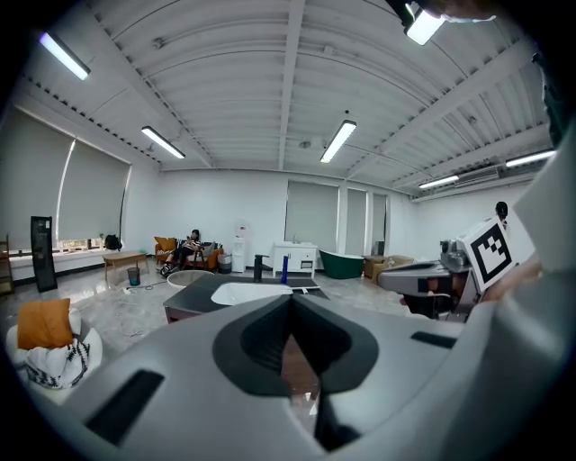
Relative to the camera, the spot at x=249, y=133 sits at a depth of 214 centimeters.
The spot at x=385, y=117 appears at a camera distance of 138 centimeters.
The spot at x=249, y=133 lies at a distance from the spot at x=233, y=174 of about 146 centimeters.
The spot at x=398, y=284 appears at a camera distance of 14 centimeters.
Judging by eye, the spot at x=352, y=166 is 307 centimeters from the camera.
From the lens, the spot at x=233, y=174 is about 335 centimeters away.
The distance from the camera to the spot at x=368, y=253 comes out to 374 centimeters.
